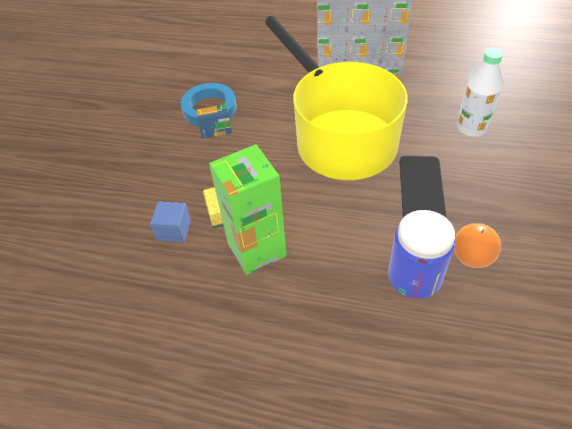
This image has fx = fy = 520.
Is the separation between point (292, 364) and the camera under 2000 mm? Return a boolean. true
Which is closer to the camera if you compare the box at (250, 207) and the cube at (171, 222)? the box
Say which is nearer to the lens: the pot at (345, 111) or the jar at (421, 254). the jar
Measure the jar at (421, 254) to the cube at (171, 222), straight line. A rough figure will do. 400 mm
please estimate depth for point (349, 96)
A rough figure will do. 1047 mm
How far into the scene is point (119, 200), counting from the camera? A rough figure will do. 954 mm
Is point (371, 118) nearer than 2000 mm to the camera or not? Return a boolean. true
Tell me the distance from the camera to point (321, 48). A rough figure will do. 1085 mm
